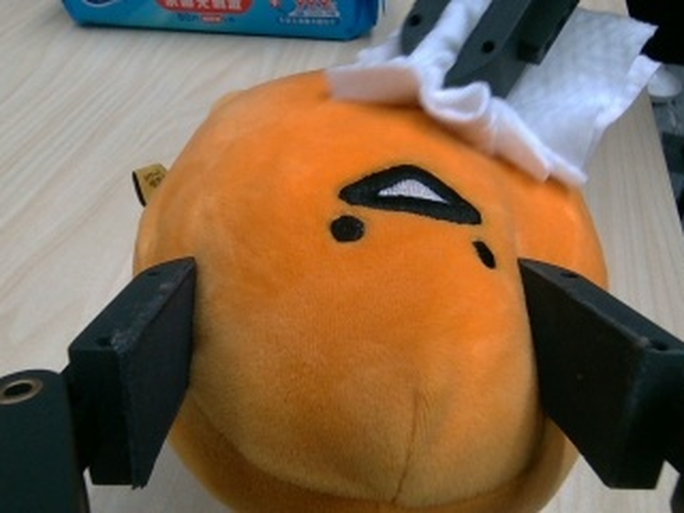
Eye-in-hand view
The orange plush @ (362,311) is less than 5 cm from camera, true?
No.

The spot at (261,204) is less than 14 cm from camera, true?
Yes.

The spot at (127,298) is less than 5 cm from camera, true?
No.

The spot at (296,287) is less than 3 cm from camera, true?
No.

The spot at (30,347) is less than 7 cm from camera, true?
No.

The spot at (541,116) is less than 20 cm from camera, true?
Yes.

